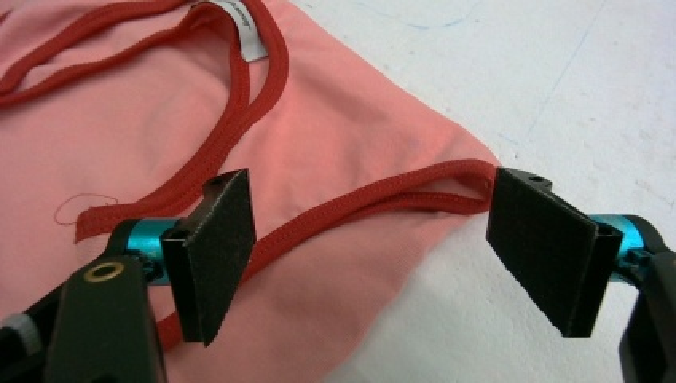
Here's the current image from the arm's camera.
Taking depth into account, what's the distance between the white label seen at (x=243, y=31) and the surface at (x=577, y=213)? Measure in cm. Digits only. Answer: 16.8
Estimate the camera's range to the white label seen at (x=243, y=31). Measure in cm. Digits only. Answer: 17.7
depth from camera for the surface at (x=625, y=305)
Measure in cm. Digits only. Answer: 13.1
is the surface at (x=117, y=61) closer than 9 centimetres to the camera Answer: No.
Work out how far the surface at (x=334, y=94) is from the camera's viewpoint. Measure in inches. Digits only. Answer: 6.8
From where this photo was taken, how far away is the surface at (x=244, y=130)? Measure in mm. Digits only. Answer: 160
